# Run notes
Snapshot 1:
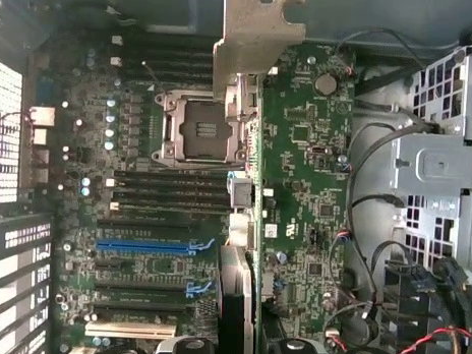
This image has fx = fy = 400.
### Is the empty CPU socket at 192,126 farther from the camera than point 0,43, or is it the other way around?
the empty CPU socket at 192,126

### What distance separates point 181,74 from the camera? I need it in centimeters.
approx. 39.0 cm

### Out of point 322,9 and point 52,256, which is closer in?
point 322,9

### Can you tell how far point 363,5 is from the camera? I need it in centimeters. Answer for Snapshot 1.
approx. 31.3 cm

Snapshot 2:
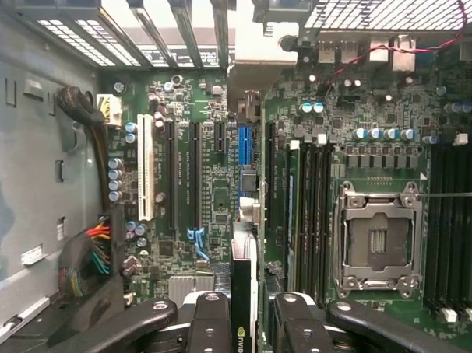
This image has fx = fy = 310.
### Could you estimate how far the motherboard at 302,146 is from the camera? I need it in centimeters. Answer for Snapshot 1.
approx. 39.7 cm

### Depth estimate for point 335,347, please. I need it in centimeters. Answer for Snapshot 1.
approx. 39.3 cm

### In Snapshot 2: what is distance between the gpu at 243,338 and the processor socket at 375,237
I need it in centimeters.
approx. 18.8 cm

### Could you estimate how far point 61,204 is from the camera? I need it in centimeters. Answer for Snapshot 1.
approx. 38.3 cm

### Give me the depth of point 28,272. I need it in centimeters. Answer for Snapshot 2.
approx. 16.8 cm

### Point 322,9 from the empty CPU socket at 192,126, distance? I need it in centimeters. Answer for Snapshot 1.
approx. 15.4 cm

